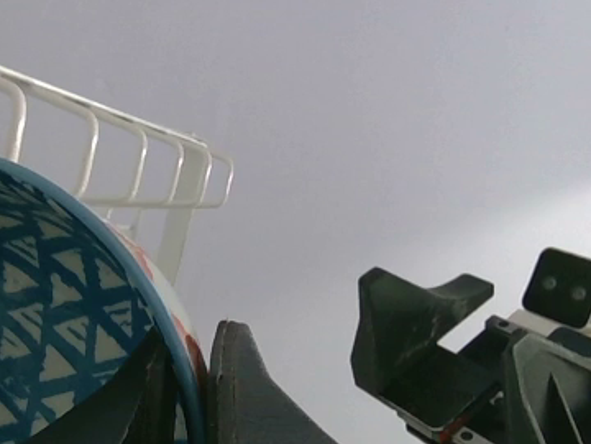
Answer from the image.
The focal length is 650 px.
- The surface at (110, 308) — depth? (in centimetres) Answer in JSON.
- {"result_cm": 15.6}
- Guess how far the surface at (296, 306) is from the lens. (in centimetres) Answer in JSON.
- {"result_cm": 70.0}
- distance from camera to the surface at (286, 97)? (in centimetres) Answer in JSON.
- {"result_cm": 66.4}
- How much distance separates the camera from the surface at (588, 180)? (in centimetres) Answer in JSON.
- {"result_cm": 86.1}
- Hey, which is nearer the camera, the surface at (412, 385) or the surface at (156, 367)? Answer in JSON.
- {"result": "surface at (156, 367)"}
